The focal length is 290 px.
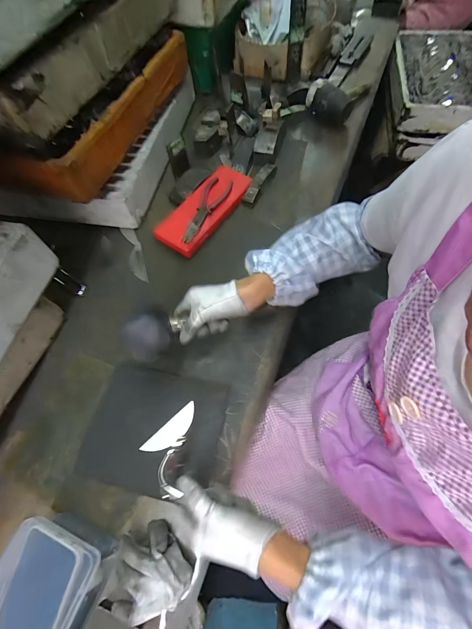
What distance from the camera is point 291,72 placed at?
87.6 cm

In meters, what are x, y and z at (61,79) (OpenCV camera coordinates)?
(-0.275, -0.371, 0.456)

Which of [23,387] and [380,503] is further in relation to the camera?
[23,387]

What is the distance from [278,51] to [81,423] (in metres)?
1.16

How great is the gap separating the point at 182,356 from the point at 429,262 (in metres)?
0.39

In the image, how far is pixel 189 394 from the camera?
48.6 centimetres

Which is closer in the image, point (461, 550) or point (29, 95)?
point (461, 550)

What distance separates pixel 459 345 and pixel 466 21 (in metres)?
2.00

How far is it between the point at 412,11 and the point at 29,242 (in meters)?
1.95

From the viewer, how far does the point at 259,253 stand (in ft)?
1.41

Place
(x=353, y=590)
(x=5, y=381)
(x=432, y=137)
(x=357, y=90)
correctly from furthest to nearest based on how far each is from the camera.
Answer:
(x=432, y=137) > (x=357, y=90) > (x=5, y=381) > (x=353, y=590)

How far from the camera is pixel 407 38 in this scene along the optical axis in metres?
1.28

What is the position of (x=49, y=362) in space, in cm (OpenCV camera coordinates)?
(-34.5, 8.9, 53.5)

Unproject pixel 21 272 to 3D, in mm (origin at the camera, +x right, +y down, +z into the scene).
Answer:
(-314, -61, 422)

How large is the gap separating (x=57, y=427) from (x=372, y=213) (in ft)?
1.90

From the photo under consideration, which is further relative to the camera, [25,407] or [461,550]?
[25,407]

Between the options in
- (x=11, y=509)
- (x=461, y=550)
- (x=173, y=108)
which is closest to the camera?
(x=461, y=550)

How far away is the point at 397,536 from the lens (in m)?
0.39

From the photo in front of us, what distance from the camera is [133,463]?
0.43m

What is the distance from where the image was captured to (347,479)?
1.302ft

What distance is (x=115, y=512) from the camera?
1.382 ft

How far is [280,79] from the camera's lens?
97.6 centimetres

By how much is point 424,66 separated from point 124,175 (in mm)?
1357
